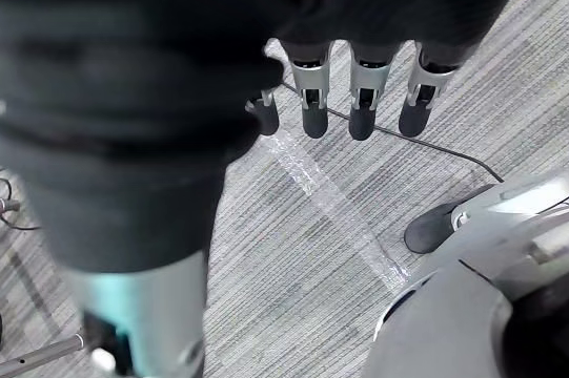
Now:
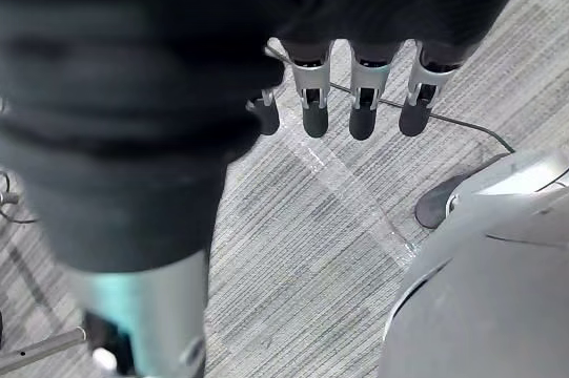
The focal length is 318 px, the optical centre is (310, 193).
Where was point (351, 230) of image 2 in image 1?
[343, 251]
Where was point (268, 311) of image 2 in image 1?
[260, 326]
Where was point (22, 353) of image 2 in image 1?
[22, 361]
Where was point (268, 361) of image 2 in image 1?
[259, 375]
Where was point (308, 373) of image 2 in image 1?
out of view
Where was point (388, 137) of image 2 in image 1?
[380, 163]
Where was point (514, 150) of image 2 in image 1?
[503, 180]
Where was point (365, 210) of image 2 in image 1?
[357, 233]
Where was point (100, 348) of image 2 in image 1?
on the gripper
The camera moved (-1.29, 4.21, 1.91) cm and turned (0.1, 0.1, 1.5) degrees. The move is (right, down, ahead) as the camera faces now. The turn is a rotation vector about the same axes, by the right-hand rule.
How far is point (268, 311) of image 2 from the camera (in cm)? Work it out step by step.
In image 1: (260, 326)
Lens distortion: small
Without the rotation = (260, 326) rotated by (-0.1, -0.1, -1.5) degrees = (263, 328)
Shift in y = 328 - 311 = 17 px
Pixels from centre = 328 - 193 = 135 px
Depth = (focal length * move down - pixels from centre * move ahead) / shift = (318 * 4.21 - 135 * 1.91) / 17 = (1338.78 - 257.85) / 17 = 1080.93 / 17 = 63.6 cm
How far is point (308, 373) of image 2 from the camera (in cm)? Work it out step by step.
In image 1: out of view, so can't triangulate
Estimated depth ≈ 62.4 cm
